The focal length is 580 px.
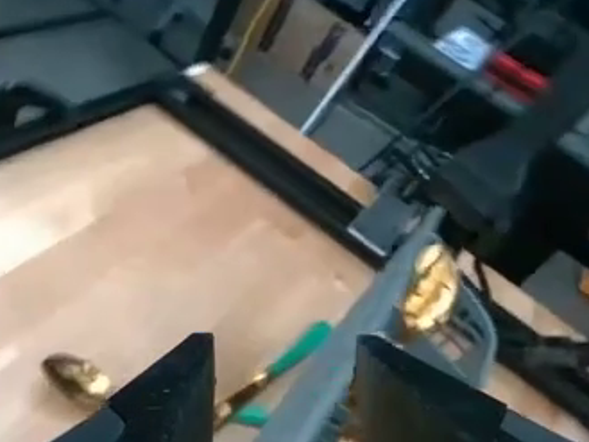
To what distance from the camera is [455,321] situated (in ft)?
1.425

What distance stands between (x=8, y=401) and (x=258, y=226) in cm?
33.0

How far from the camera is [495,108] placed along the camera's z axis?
2.920ft

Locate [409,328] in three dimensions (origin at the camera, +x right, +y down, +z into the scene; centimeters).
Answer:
(7.1, 6.9, 38.1)

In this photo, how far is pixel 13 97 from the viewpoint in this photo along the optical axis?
1.719 ft

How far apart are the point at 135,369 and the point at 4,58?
6.937ft

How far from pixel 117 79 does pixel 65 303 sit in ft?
7.161

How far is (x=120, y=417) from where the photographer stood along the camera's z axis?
6.6 centimetres

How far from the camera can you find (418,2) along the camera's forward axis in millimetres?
908

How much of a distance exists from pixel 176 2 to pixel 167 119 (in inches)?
104.68

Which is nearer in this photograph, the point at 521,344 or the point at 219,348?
the point at 219,348

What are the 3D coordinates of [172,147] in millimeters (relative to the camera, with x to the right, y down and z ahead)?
(-138, -82, 645)

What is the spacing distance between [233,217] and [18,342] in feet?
0.911

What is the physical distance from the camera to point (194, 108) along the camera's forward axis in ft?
2.317

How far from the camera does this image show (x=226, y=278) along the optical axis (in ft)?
1.736

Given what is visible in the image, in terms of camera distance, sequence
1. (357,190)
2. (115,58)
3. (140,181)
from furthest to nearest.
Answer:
(115,58) > (357,190) > (140,181)

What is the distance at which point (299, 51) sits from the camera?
3.341 meters

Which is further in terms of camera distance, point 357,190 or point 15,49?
point 15,49

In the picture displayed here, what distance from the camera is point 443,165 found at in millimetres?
605

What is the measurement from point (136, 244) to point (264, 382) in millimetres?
164

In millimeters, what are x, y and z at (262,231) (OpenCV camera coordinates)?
(-36, 12, 610)

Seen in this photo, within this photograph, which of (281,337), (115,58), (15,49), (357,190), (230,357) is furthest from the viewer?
(115,58)

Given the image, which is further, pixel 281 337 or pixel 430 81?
pixel 430 81
